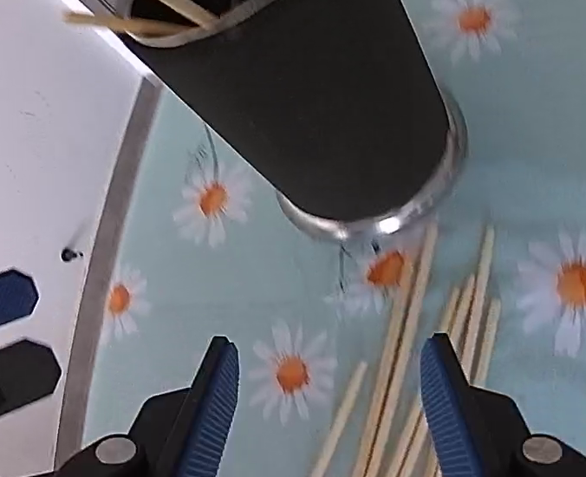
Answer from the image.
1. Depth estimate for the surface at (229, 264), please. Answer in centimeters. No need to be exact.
~33 cm.
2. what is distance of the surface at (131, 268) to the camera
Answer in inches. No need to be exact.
~14 in.
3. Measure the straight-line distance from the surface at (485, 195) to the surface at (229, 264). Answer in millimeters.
~157 mm.
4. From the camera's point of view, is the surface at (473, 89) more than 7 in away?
Yes.
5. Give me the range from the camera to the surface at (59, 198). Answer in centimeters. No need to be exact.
~155 cm.
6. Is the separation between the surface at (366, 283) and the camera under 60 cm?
Yes.
